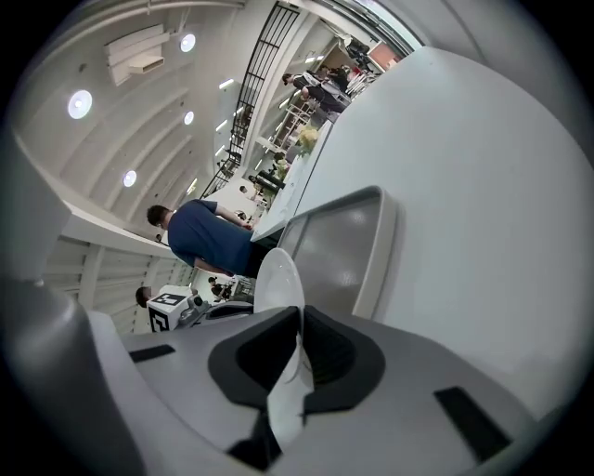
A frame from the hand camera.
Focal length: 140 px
the tray distance to camera	19.2cm.
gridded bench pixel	Not in this picture.
3D dist the spot at pixel (370, 282) to the spot at pixel (354, 184)	19.9cm.
